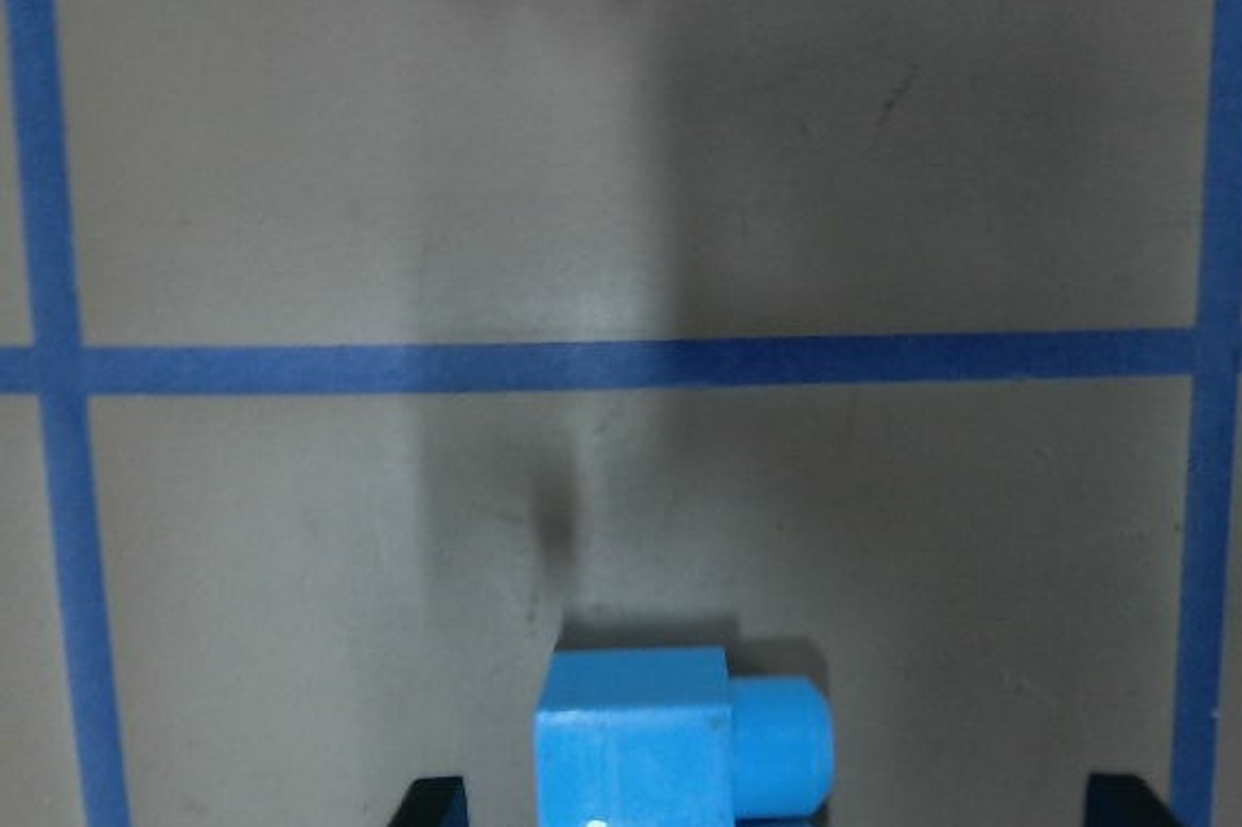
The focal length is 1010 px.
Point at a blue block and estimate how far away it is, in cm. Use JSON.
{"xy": [662, 751], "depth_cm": 19.1}
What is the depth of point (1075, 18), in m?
0.201
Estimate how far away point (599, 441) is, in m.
0.212
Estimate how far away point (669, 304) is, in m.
0.208
